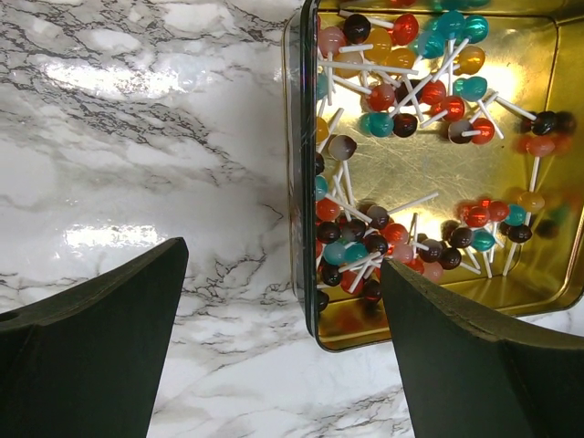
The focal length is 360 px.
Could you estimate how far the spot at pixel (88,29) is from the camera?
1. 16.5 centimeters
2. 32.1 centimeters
1.
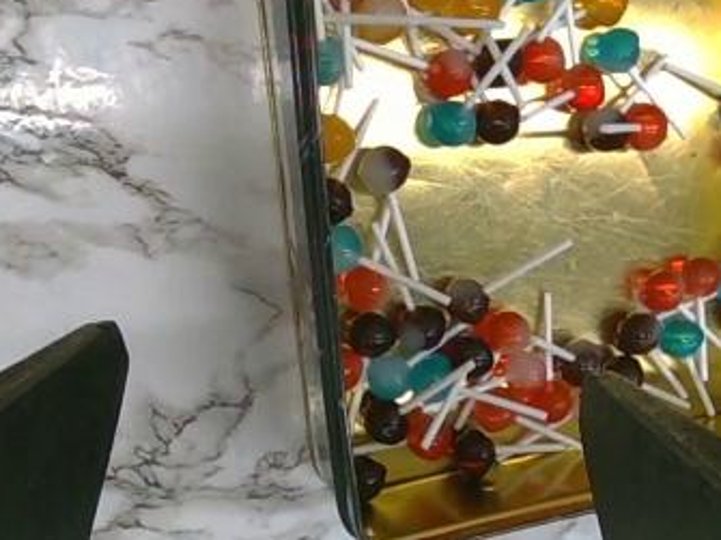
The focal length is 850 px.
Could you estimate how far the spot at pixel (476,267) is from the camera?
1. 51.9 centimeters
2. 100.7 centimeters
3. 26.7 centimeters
3.
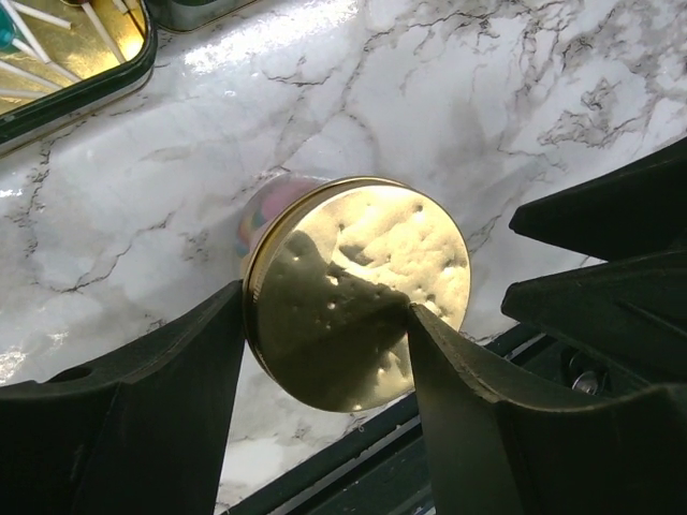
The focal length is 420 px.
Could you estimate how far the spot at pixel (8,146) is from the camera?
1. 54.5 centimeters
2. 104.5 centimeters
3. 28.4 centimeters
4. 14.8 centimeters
4.
